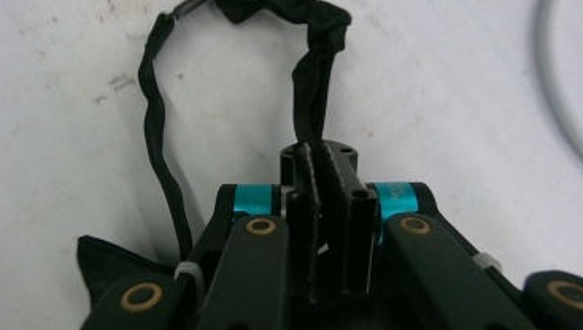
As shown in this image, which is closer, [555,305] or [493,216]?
[555,305]

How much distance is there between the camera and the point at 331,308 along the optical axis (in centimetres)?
8.0

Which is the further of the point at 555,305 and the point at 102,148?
the point at 102,148

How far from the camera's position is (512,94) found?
14.3 cm

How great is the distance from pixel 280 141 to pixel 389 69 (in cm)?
5.4

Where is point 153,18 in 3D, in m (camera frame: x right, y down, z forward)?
(-0.053, -0.056, 0.129)

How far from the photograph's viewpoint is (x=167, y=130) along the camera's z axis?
0.401ft

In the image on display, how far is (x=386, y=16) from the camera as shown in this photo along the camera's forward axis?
142 millimetres

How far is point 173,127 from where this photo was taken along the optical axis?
0.123 metres

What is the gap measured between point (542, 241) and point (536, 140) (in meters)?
0.040

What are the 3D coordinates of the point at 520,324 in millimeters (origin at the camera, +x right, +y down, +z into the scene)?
(31, 22, 49)

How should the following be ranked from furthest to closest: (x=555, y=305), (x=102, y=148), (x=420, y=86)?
(x=420, y=86) > (x=102, y=148) > (x=555, y=305)

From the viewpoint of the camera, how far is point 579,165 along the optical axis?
0.140 meters

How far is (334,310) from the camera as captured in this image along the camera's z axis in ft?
0.262

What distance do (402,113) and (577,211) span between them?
0.077 m

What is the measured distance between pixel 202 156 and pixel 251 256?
0.219 ft

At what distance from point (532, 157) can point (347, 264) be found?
105 millimetres

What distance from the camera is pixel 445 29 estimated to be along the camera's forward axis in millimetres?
144

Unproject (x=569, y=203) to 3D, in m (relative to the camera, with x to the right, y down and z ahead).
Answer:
(0.107, 0.015, 0.137)

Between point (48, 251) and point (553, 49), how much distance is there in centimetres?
20.5

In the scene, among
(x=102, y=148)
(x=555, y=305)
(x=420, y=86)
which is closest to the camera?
(x=555, y=305)

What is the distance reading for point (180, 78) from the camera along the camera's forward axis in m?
0.126
